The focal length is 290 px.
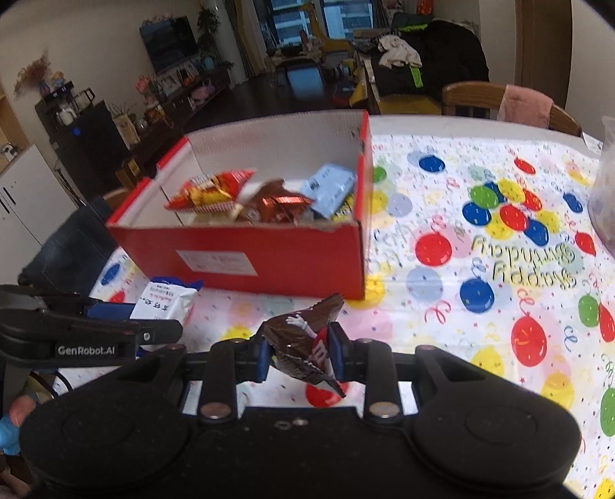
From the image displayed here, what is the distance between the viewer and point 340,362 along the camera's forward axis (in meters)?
0.10

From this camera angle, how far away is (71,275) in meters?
0.47

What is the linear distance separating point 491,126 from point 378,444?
64.0 centimetres

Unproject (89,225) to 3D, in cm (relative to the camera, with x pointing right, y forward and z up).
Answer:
(-47.7, 51.1, 8.0)

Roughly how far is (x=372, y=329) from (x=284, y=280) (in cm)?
9.4

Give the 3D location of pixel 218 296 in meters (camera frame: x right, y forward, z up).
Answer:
(-0.095, 0.314, -0.040)

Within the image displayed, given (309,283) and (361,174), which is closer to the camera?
(361,174)

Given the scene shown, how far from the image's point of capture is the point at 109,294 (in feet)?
1.18

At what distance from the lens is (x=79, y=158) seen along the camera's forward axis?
1.62 meters

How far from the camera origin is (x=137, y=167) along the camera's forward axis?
2.02m

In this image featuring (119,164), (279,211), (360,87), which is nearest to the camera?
(279,211)

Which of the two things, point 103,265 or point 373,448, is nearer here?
point 373,448

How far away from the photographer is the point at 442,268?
10.93 inches

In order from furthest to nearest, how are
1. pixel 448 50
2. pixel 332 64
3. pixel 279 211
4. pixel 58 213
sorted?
pixel 332 64 > pixel 58 213 > pixel 448 50 > pixel 279 211

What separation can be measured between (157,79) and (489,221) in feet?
12.21

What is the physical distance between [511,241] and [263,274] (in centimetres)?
29.0

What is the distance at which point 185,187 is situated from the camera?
0.34 metres

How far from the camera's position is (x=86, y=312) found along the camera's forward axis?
0.600 ft

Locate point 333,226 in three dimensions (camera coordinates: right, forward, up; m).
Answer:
(0.022, 0.197, 0.024)

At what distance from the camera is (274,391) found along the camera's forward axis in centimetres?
23.3

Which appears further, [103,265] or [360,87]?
[360,87]

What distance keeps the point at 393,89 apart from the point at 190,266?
184.6 centimetres

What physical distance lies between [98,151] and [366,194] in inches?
92.14
